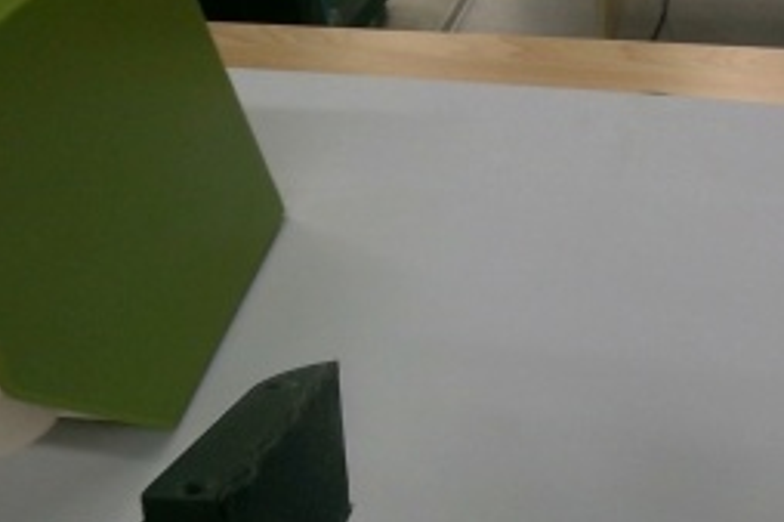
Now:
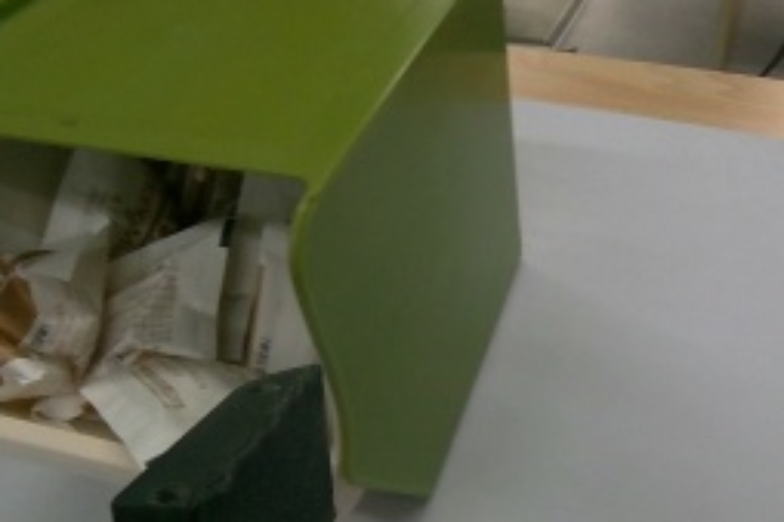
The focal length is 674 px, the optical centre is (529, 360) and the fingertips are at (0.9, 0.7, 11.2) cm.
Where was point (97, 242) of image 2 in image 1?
out of view
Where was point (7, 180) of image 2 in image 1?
out of view
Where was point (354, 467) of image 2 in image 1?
[9, 379]
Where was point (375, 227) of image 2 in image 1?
[0, 161]
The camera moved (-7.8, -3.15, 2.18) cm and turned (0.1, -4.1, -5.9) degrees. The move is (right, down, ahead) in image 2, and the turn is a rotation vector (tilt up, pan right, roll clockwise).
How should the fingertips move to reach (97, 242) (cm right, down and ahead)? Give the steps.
Match in image 1: out of view, so can't triangulate
Depth by eye ≈ 18.5 cm
Right of the camera ≈ -12.0 cm
Down from the camera ≈ -3.3 cm
Offset = (right, down, depth) - fingertips = (-12.0, -3.3, 18.5) - (0.9, 0.7, 11.2) = (-12.9, -4.0, 7.3) cm
Between the fingers? no
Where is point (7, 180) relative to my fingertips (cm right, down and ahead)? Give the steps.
Match in image 1: out of view, so can't triangulate
Depth by eye ≈ 19.6 cm
Right of the camera ≈ -15.4 cm
Down from the camera ≈ -5.3 cm
Offset = (right, down, depth) - fingertips = (-15.4, -5.3, 19.6) - (0.9, 0.7, 11.2) = (-16.3, -6.0, 8.4) cm
Between the fingers? no
